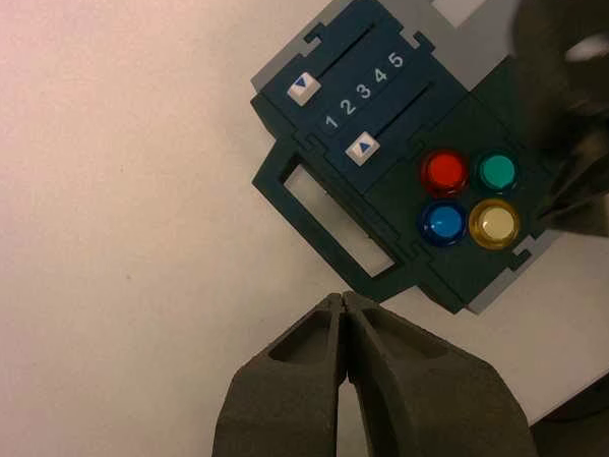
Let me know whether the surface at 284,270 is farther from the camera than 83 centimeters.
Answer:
no
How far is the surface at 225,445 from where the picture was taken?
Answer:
7.0 centimeters
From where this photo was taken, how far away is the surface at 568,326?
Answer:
35.8 centimeters
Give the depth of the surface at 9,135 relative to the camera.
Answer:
39.6 centimeters
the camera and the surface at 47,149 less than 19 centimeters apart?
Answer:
no
